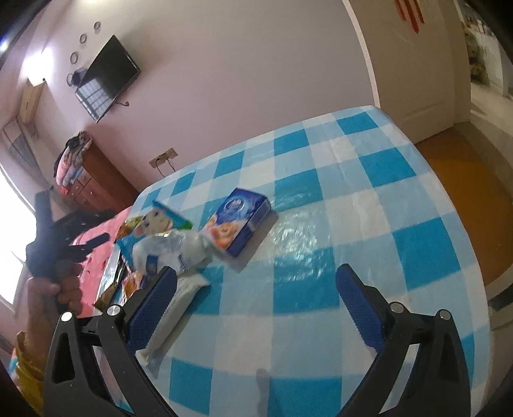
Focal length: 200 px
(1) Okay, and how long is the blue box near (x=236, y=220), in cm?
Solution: 7.4
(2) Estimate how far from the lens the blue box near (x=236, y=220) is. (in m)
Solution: 0.209
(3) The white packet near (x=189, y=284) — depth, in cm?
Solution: 19.6
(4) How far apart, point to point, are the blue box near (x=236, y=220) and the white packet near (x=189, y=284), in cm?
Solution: 8.7
